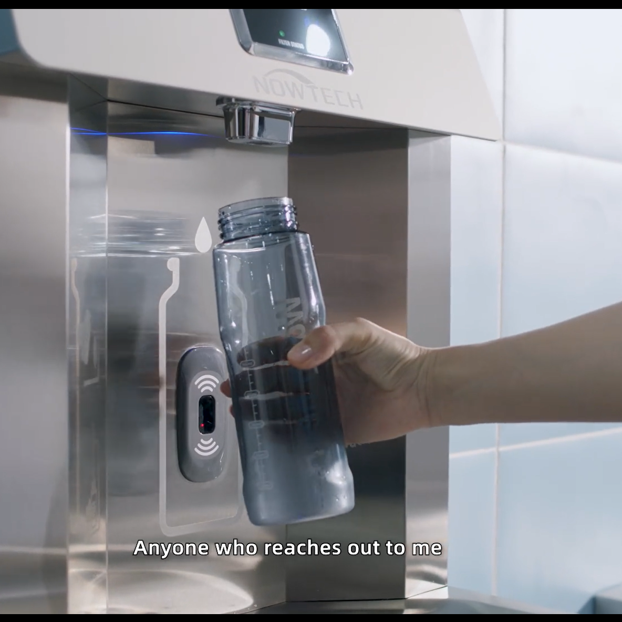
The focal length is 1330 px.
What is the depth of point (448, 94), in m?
0.967
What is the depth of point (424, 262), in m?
1.086
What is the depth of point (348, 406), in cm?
107.4
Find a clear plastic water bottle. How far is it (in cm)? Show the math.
Location: (263, 367)
Edge pixels: (251, 200), (303, 520)
Size in pixels = √((303 − 251)² + (520 − 200)²) = 324 px
Real size ≈ 22.5 cm
Depth = focal length × real size ÷ size in pixels = 1330 × 22.5 ÷ 324 = 92.4 cm
